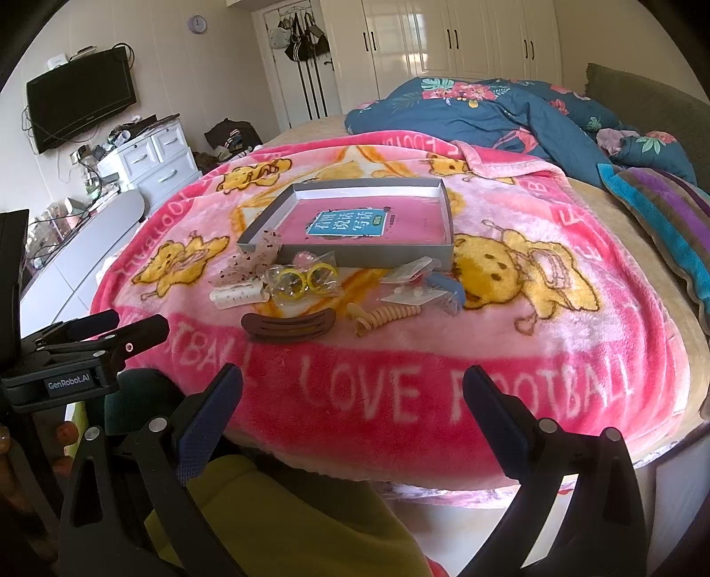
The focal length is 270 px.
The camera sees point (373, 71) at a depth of 2.020 m.
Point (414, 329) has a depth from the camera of 0.272 m.
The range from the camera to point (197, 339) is 0.300 m.
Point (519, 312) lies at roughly 0.259 m from the camera.
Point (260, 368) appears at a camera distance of 0.270 m.
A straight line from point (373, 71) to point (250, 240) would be 2.654 m long.
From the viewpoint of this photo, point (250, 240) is 0.413 m away.
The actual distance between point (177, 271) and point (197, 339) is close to 0.179 m.
